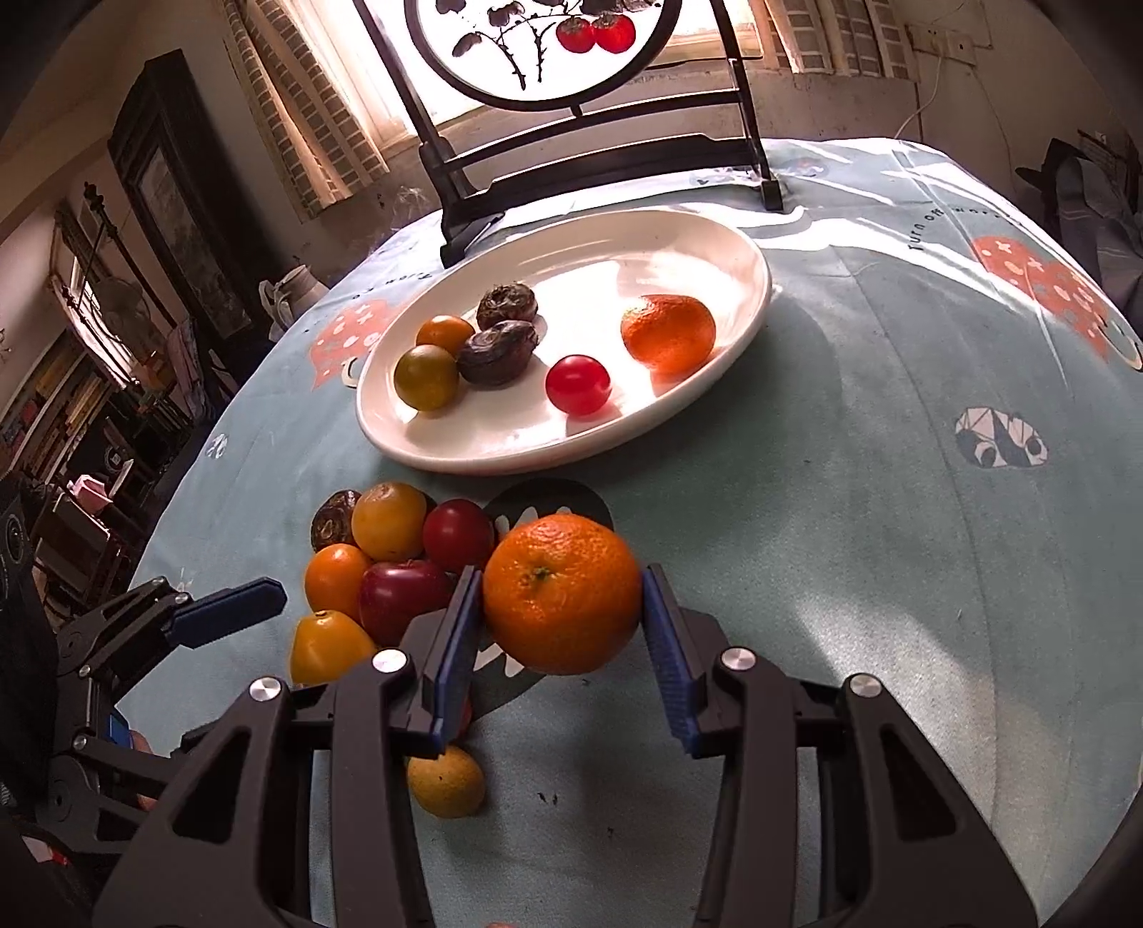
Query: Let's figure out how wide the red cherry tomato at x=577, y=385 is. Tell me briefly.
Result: About 2.9 cm.
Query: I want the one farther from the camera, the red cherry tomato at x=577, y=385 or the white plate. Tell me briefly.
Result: The white plate is farther.
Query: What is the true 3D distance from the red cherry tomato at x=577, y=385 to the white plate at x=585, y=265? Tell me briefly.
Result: Around 16.7 cm.
